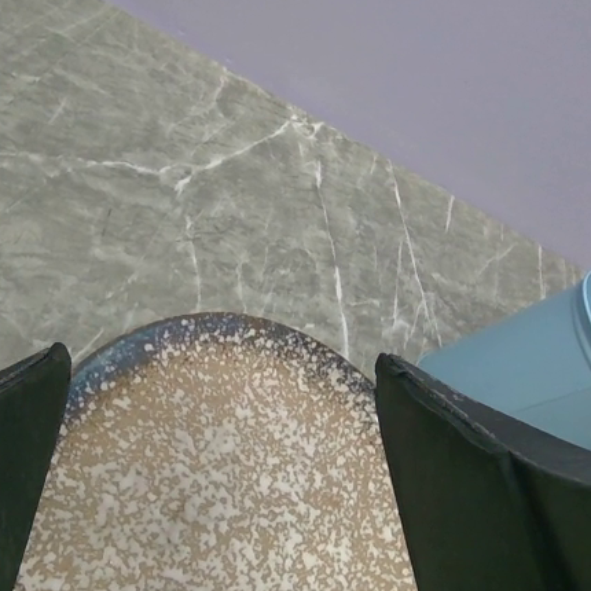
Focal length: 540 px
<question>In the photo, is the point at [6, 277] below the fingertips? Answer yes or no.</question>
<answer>No.</answer>
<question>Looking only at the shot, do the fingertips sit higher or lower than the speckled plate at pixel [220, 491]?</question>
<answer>Higher.</answer>
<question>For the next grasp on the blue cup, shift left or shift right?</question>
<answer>right</answer>
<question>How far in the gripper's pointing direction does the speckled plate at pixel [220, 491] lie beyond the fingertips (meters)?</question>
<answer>0.023</answer>
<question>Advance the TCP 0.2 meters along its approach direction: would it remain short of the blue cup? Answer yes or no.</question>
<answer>No.</answer>
